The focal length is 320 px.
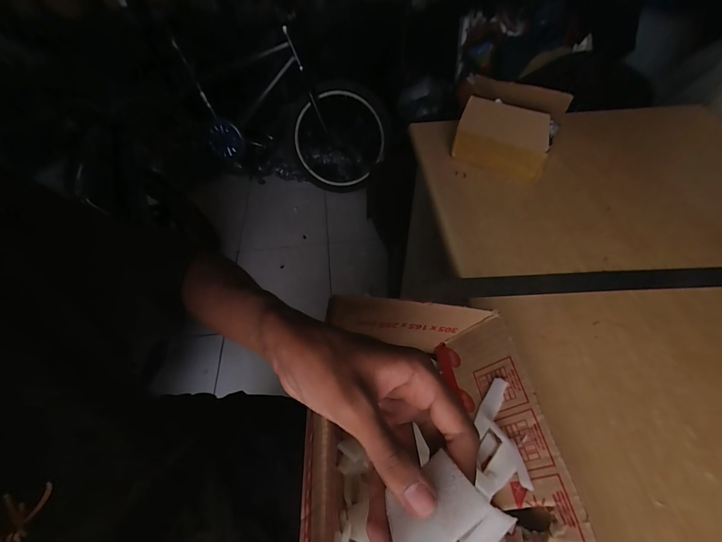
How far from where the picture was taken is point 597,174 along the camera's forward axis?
502mm

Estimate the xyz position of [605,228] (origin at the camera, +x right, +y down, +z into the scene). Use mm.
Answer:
(337, -59, 439)

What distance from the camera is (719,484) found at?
25.8cm

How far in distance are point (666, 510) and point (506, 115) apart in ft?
1.550

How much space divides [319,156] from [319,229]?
34.6 cm

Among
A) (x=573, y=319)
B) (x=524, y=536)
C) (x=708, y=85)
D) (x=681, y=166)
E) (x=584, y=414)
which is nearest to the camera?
(x=524, y=536)

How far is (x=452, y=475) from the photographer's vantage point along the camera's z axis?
162mm

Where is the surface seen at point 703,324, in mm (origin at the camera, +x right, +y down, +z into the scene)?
(366, 57, 340)

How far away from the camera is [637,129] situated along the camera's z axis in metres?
0.541

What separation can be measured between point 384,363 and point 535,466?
16.5 cm

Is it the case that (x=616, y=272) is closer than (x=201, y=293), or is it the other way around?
(x=201, y=293)

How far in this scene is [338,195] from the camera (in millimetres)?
1541

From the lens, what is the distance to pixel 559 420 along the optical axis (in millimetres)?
294

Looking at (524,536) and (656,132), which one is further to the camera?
(656,132)

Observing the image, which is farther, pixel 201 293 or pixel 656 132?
pixel 656 132

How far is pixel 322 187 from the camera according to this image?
5.028 feet

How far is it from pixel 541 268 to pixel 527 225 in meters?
0.072

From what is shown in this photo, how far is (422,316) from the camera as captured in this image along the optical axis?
308mm

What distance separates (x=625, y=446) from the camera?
0.279m

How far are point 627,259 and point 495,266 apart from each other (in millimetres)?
169

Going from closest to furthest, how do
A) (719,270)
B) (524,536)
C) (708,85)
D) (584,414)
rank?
(524,536) → (584,414) → (719,270) → (708,85)

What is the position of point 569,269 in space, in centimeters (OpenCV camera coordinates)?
(25.9, -0.2, 39.5)

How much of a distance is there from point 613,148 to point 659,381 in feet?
1.305
